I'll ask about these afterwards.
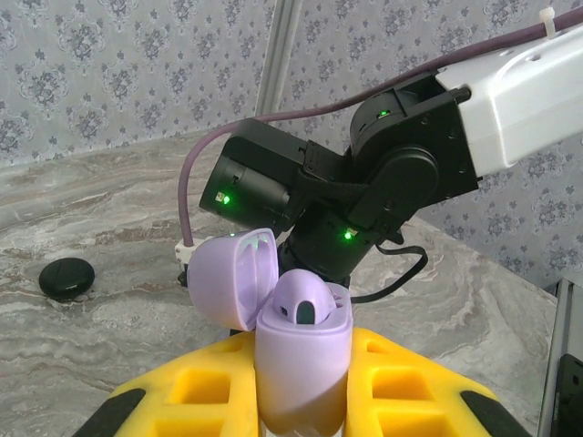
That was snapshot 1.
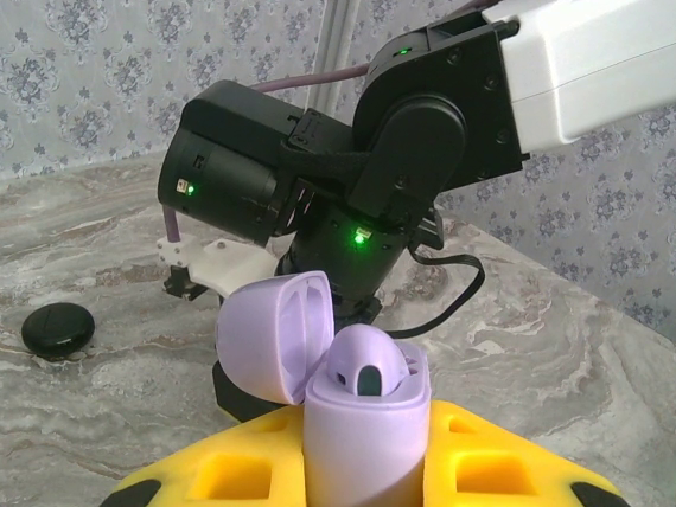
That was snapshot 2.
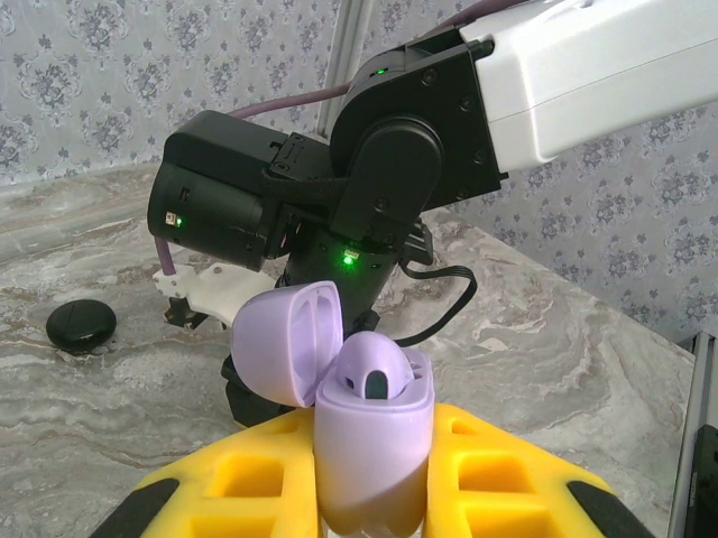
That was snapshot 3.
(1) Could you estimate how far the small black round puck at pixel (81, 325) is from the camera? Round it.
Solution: 0.35 m
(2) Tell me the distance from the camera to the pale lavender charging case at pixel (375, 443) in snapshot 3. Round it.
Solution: 0.06 m
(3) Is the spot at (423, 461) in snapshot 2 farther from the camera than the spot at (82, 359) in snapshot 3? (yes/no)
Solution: no
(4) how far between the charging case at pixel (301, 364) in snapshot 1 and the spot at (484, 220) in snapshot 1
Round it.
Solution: 0.73 m
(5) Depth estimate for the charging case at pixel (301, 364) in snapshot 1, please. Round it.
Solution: 0.06 m
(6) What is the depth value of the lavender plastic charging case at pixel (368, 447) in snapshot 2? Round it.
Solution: 0.06 m
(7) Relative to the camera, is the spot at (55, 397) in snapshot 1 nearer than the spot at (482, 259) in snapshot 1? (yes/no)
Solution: yes
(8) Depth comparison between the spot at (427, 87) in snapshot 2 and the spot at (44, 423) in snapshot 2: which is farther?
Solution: the spot at (44, 423) in snapshot 2
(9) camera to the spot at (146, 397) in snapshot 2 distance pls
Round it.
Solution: 0.35 m
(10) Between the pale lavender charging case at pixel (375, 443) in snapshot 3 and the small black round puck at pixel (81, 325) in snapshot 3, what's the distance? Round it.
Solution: 0.36 m
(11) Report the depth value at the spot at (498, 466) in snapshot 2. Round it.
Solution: 0.07 m
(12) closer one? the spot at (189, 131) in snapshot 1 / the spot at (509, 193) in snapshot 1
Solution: the spot at (509, 193) in snapshot 1
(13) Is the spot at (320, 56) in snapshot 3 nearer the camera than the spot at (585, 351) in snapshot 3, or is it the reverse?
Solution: the spot at (585, 351) in snapshot 3
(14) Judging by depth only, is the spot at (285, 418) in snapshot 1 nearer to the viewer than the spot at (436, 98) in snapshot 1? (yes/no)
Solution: yes
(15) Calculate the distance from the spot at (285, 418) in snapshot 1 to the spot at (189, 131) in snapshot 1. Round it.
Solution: 0.77 m
